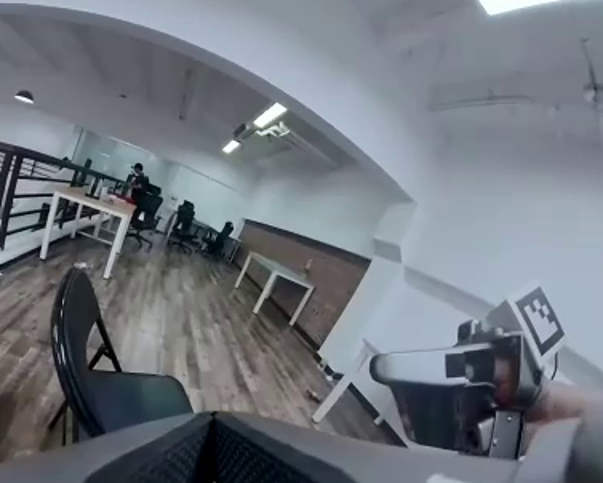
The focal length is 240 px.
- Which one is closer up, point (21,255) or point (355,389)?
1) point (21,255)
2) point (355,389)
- 1)
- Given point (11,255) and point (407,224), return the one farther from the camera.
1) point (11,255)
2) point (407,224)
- 2)
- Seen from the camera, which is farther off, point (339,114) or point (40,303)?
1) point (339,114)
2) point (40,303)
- 1)
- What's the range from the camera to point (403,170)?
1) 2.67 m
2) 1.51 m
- 1)
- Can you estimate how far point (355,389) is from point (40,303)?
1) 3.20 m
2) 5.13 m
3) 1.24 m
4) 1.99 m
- 1)
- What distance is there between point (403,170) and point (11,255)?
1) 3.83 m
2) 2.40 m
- 1)
